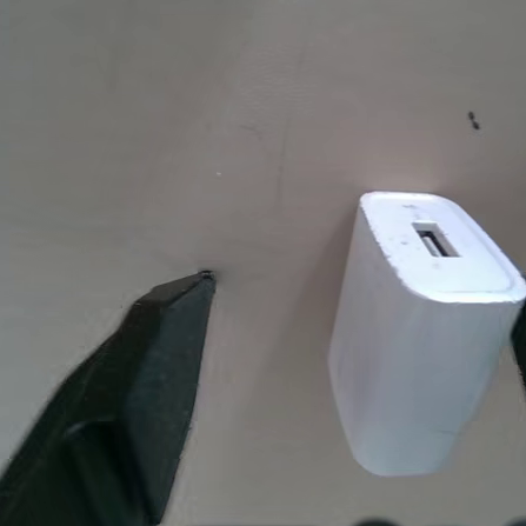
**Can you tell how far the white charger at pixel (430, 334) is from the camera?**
79 millimeters

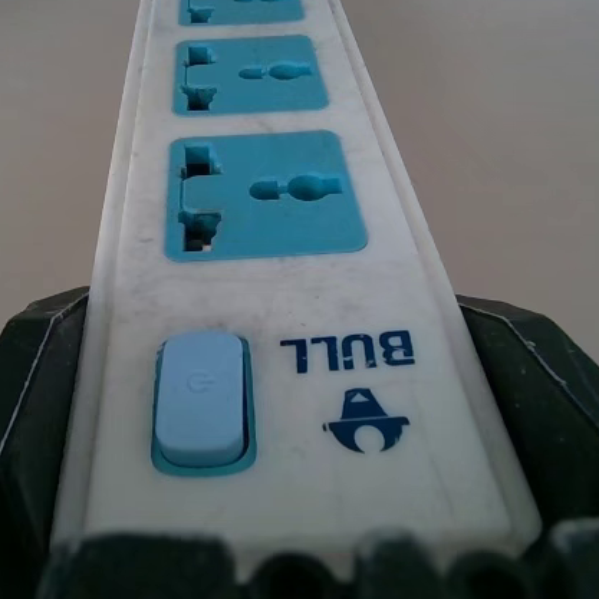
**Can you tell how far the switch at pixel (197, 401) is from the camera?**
71 millimeters

